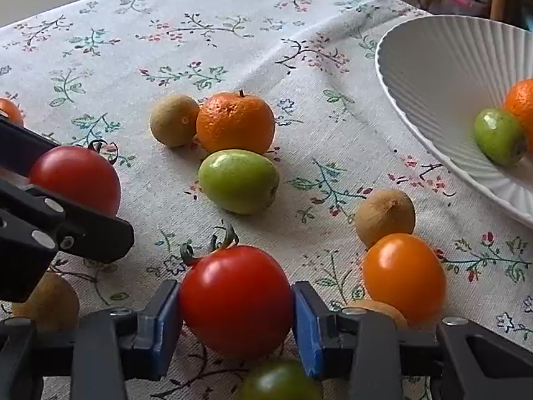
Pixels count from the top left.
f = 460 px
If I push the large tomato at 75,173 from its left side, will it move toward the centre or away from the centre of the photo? toward the centre
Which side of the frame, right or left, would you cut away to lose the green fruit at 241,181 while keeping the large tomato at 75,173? right
